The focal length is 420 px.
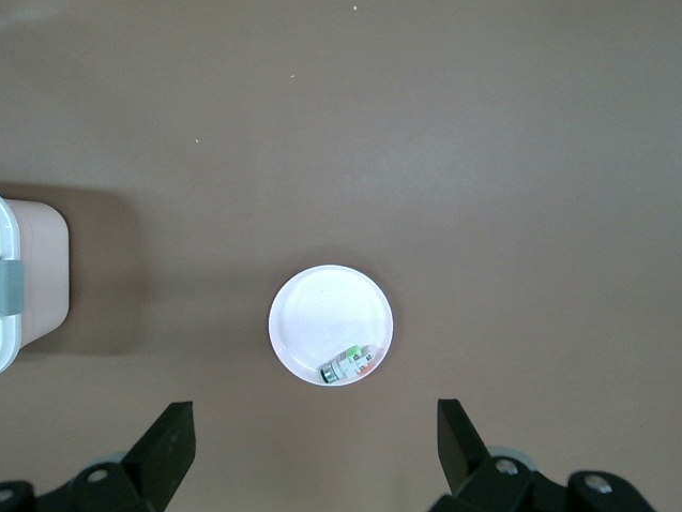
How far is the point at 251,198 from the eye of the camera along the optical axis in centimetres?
61.5

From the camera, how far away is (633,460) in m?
0.647

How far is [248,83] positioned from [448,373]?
526 mm

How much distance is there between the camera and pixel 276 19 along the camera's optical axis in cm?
58.7

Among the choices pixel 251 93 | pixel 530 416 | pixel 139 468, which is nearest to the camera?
pixel 139 468

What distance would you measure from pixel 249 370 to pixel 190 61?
0.467m

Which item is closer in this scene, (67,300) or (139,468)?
(139,468)

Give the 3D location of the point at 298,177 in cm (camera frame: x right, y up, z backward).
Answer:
(-6.3, 11.6, -61.0)

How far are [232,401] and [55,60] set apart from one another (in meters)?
0.570

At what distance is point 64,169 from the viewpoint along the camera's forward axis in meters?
0.615

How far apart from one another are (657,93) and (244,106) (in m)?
0.594

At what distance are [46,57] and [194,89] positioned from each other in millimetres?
220

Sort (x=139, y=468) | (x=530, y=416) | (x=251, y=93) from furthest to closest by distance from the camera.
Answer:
1. (x=530, y=416)
2. (x=251, y=93)
3. (x=139, y=468)

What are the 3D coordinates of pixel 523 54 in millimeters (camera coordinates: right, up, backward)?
(259, 288, -585)

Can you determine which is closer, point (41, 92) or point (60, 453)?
point (41, 92)

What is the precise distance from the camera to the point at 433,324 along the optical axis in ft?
2.067

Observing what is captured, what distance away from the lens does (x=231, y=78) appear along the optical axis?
59.7 centimetres

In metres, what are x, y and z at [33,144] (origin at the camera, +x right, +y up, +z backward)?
(-0.457, 0.166, -0.612)

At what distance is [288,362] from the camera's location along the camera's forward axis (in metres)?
0.626

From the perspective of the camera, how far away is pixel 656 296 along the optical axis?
619mm

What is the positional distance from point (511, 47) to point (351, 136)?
0.259m

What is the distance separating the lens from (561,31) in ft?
1.907

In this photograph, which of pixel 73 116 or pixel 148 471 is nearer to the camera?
pixel 148 471
